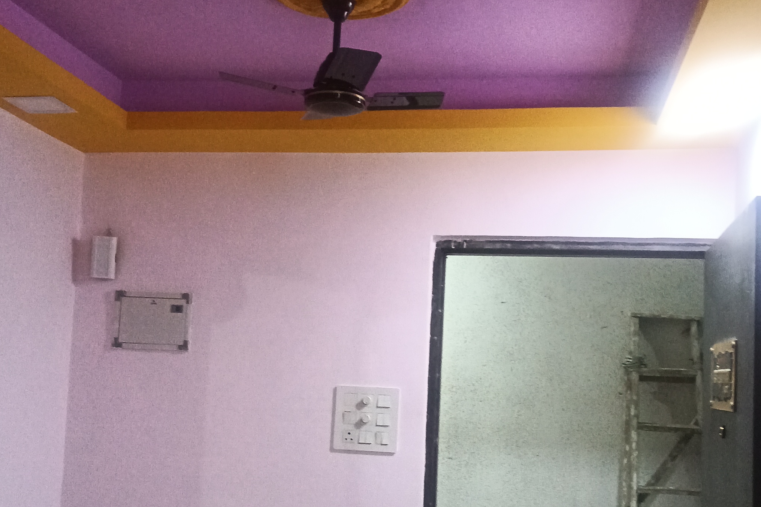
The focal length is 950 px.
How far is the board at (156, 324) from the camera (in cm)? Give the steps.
Endpoints: (117, 320), (189, 320)
Real size ≈ 25.6 cm
Size in pixels = 189 - 117 = 72 px
Depth = focal length · real size / size in pixels = 950 · 25.6 / 72 = 337.8 cm
